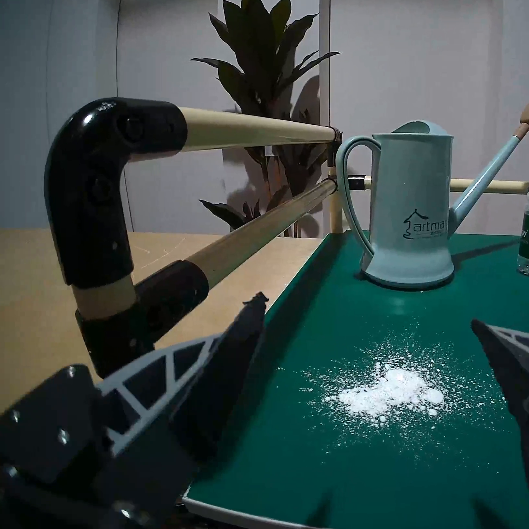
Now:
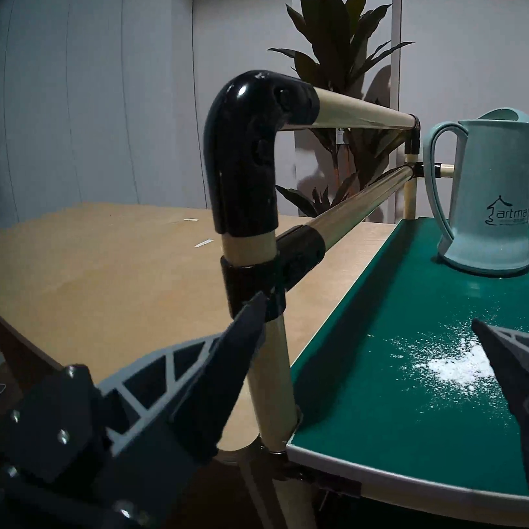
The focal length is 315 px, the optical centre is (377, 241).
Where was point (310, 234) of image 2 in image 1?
[184, 273]
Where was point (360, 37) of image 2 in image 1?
[286, 47]
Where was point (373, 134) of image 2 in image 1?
[304, 145]
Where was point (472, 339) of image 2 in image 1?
[387, 362]
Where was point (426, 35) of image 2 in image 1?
[355, 45]
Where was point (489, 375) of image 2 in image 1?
[402, 402]
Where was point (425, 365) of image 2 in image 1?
[336, 397]
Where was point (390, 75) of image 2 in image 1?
[319, 85]
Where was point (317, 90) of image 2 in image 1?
[190, 113]
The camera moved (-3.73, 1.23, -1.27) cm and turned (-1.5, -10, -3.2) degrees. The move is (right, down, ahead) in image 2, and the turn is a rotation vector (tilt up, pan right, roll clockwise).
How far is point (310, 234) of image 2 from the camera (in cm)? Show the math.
Match in image 1: (184, 273)
Lens distortion: too large to triangulate
Depth: about 21.5 cm
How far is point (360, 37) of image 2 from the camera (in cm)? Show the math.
Match in image 1: (286, 47)
Lens distortion: too large to triangulate
Depth: about 119.8 cm
